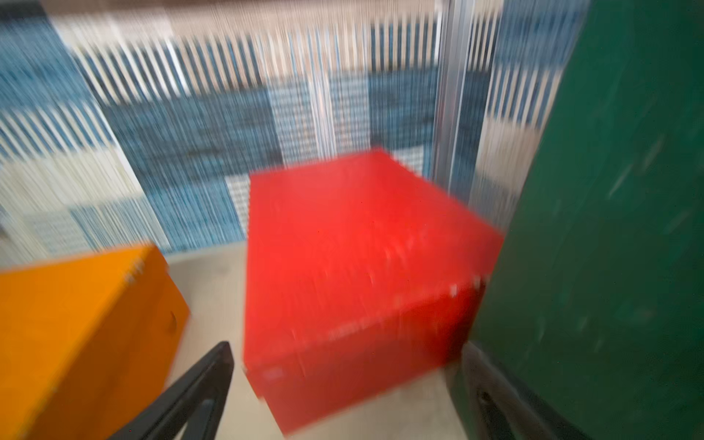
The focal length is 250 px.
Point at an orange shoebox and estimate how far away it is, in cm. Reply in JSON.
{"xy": [94, 315], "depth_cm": 20.7}
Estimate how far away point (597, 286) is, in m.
0.10
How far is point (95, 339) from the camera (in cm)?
19.6
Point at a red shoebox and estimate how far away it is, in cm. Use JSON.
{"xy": [370, 255], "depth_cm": 24.7}
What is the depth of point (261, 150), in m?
0.46
